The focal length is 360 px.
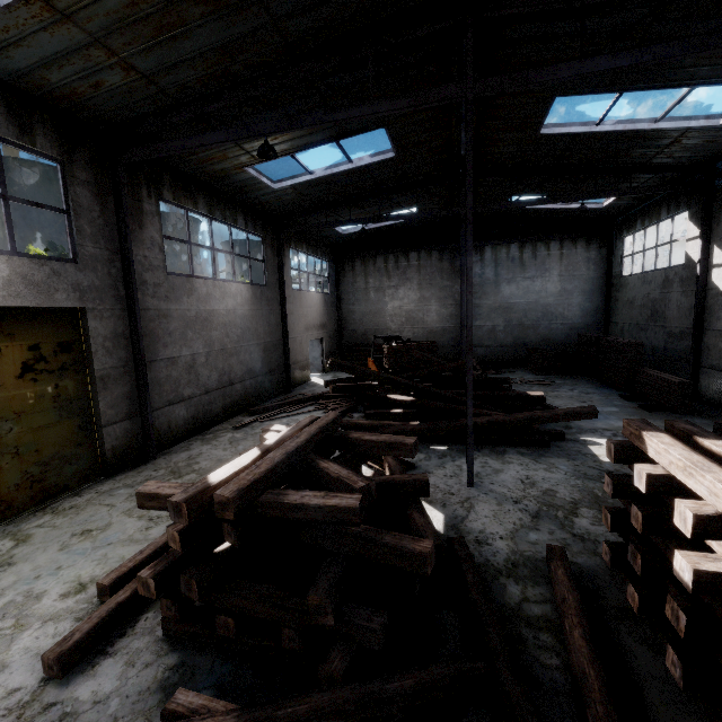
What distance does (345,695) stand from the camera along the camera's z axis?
293 centimetres

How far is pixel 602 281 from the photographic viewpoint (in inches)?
794

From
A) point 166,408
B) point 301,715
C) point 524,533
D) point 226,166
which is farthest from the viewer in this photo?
point 226,166

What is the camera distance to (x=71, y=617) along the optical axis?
4379 mm

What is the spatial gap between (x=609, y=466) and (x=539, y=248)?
16313mm

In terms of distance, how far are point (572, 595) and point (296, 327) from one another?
51.4 ft

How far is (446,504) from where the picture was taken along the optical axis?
6570 mm

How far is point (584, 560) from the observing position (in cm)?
500

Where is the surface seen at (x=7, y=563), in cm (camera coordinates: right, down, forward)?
(-533, 305, 544)

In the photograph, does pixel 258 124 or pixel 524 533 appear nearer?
pixel 524 533

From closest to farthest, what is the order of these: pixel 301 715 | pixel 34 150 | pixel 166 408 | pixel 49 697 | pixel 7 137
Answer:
pixel 301 715 → pixel 49 697 → pixel 7 137 → pixel 34 150 → pixel 166 408

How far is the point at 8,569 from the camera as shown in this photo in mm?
5309

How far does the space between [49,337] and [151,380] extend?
253 centimetres

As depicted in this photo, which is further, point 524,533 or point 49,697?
point 524,533

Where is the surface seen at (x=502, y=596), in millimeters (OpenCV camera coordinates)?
(1739, 2889, 4434)

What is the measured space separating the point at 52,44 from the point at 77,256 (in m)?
3.60

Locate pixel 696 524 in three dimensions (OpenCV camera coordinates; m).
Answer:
(2.70, 1.31, 2.91)

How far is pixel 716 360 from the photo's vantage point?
467 inches

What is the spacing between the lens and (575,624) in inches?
146

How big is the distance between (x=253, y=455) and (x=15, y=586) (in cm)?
398

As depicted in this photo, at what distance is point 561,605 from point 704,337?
1331 centimetres

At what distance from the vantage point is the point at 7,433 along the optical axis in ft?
21.8

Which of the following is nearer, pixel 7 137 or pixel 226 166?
pixel 7 137
